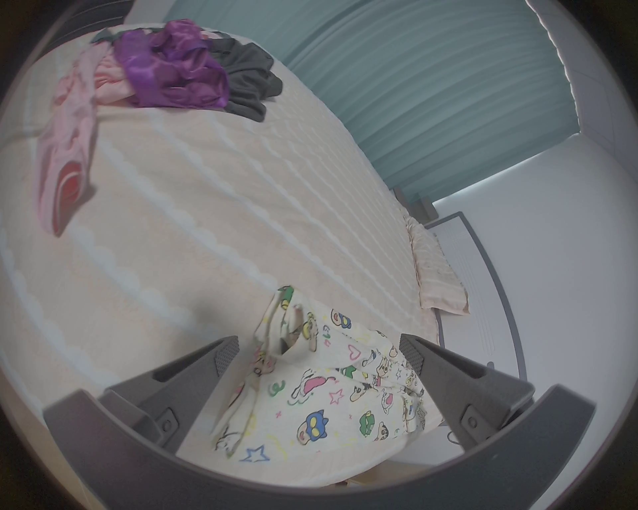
Estimate the distance between the camera and the surface at (159,252). Report lengths in metres.
=> Around 0.120 m.
What distance is there between the surface at (159,252) and the surface at (349,210), in metres?
=> Around 0.416 m.
How far from the camera would you say the surface at (227,198) is, in metres?
=> Around 0.191 m.
What is the distance between the camera and the surface at (349,210), in metres?
=> Around 0.450 m.
The surface at (447,184) and the surface at (293,280): which one is nearer to the camera?
=> The surface at (293,280).
the surface at (342,376) vs the surface at (236,133), which is further away
=> The surface at (236,133).
dist the surface at (342,376) to the surface at (227,198), in metres?
=> Around 0.265 m.
